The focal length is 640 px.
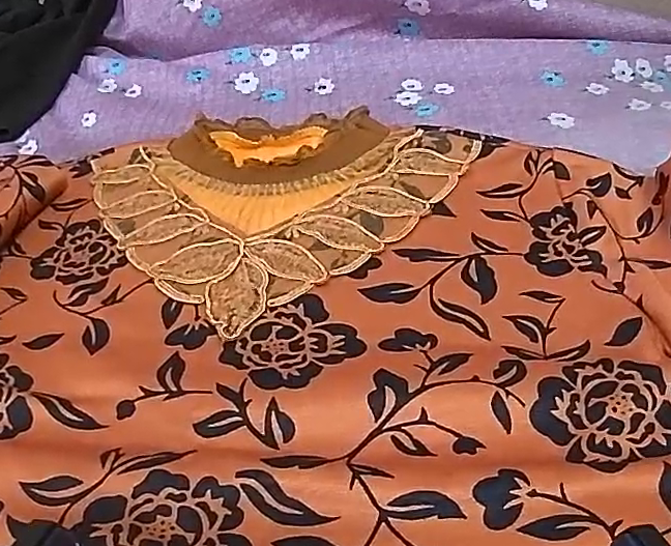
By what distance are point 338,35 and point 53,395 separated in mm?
448

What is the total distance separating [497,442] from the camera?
0.27m

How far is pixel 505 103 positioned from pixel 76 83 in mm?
419

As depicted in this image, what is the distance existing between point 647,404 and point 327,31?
48.7 cm

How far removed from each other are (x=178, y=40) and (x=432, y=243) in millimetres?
422

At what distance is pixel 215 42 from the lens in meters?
0.65

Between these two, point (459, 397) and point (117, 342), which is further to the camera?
point (117, 342)

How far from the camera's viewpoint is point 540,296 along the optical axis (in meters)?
0.34

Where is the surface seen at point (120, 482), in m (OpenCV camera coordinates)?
(-0.094, 0.089, 0.255)

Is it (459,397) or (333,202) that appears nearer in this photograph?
(459,397)

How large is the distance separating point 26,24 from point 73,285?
46.1 centimetres

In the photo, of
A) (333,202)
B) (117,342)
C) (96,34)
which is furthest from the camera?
(96,34)

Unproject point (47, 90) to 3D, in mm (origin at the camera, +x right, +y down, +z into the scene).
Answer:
(-294, -192, 590)

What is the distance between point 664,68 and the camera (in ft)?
1.81

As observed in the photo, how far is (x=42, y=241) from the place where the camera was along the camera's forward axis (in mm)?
419

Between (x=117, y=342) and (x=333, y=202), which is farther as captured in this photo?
(x=333, y=202)

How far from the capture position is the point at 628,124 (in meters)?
0.48

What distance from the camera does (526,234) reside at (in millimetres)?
386

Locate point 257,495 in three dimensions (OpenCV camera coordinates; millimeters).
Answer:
(-33, 92, 253)

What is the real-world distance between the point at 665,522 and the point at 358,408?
14.5cm

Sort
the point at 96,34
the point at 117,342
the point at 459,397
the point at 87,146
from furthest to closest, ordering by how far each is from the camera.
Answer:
the point at 96,34 → the point at 87,146 → the point at 117,342 → the point at 459,397

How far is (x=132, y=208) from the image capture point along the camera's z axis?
0.43 meters

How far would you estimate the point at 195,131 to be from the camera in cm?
48.7
